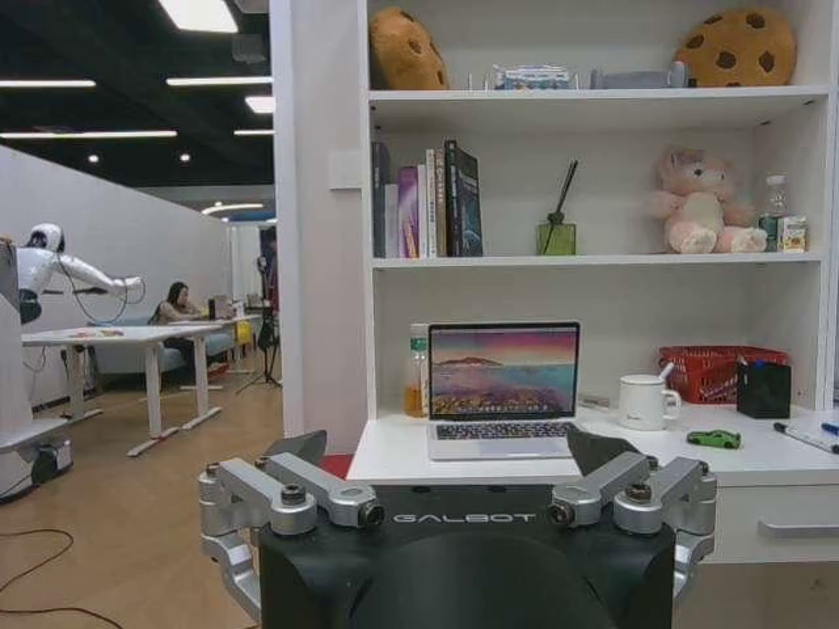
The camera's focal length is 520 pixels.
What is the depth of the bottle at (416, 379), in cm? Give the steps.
Real size ~ 20.0 cm
Edges: (416, 324), (416, 416)
Size in pixels = 416 - 324 = 92 px
Distance = focal length * real size / size in pixels = 520 * 20.0 / 92 = 113.0 cm
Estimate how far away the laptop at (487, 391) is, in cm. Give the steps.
Real size ~ 29.5 cm
Edges: (429, 391), (576, 391)
Size in pixels = 576 - 429 = 147 px
Distance = focal length * real size / size in pixels = 520 * 29.5 / 147 = 104.4 cm
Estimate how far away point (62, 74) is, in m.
6.136
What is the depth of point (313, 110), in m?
1.308
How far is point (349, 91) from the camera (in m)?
1.233
